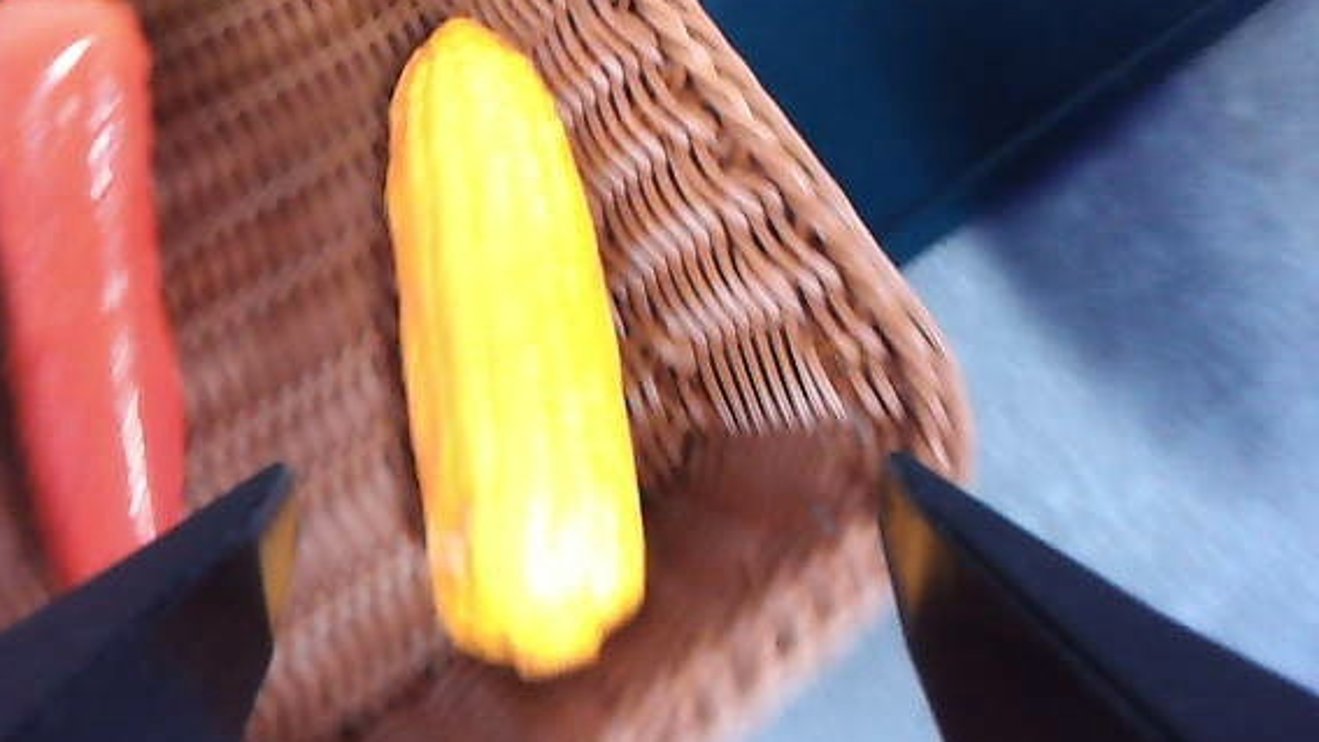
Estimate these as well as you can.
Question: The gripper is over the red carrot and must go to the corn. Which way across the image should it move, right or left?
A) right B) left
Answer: A

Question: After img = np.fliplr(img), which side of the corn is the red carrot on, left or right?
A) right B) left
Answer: A

